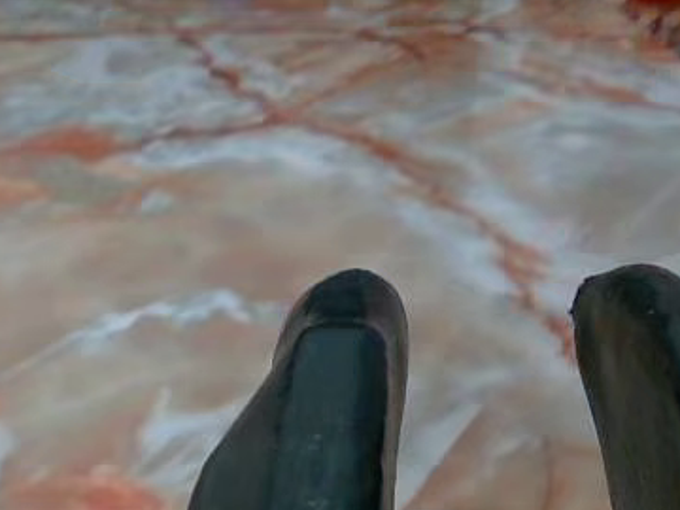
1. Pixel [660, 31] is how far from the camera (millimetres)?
1089 mm.
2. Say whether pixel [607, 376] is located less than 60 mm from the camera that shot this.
No.
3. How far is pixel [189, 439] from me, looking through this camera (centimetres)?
24.6 cm.
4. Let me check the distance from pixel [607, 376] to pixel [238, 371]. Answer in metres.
0.196 m.
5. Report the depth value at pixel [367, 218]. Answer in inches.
14.4 in.
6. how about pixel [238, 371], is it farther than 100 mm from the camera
Yes.
